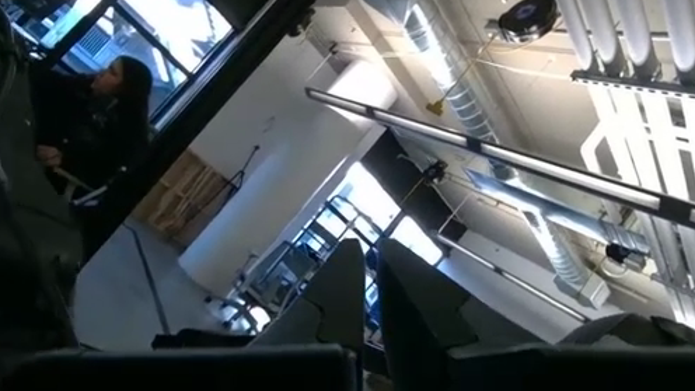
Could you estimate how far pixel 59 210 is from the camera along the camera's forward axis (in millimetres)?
282

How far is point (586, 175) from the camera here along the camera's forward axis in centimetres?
249.3

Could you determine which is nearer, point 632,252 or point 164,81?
point 632,252

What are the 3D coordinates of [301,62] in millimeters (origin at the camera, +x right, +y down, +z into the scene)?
(-532, -1545, 5206)

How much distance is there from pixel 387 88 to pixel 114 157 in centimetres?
369.0

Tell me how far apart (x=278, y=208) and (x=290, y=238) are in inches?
14.78

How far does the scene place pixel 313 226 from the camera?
5.264 meters

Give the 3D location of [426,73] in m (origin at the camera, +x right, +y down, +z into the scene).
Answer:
(0.752, -1.167, 4.337)

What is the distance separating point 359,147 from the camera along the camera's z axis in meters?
5.430

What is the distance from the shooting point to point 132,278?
395.7 cm

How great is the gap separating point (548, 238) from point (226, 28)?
401.8 centimetres

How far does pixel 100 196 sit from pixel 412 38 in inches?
124.16

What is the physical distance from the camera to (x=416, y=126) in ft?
11.902

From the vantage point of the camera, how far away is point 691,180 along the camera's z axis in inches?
103.76

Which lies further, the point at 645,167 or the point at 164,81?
the point at 164,81

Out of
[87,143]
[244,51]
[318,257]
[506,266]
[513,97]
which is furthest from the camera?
[506,266]

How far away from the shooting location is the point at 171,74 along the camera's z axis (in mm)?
4604

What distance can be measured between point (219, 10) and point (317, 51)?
3.864ft

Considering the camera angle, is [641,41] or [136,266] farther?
[136,266]

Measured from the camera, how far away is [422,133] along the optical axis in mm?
3636

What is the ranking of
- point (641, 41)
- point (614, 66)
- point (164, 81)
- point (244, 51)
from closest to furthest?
1. point (244, 51)
2. point (641, 41)
3. point (614, 66)
4. point (164, 81)

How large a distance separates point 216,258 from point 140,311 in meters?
1.313

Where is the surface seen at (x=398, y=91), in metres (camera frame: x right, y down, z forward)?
(0.551, -1.129, 4.932)
